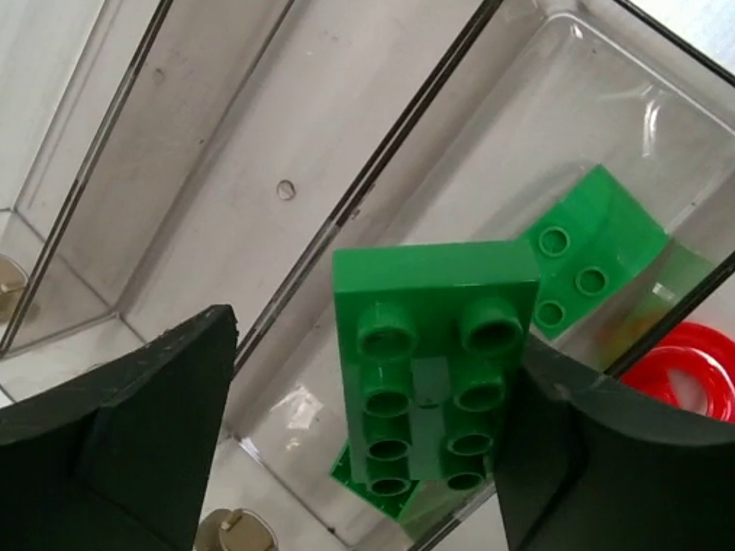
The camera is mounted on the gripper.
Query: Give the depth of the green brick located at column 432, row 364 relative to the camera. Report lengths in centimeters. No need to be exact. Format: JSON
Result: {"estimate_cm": 10}
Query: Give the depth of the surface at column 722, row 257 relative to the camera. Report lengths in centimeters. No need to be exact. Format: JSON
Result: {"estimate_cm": 17}
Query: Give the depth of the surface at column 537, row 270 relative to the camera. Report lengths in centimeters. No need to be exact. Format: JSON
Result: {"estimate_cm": 8}
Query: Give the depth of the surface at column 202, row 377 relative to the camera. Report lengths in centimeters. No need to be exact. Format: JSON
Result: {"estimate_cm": 13}
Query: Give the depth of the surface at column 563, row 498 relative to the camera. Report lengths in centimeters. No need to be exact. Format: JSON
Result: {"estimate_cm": 8}
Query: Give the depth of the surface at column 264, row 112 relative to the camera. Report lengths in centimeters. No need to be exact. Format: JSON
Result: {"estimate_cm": 22}
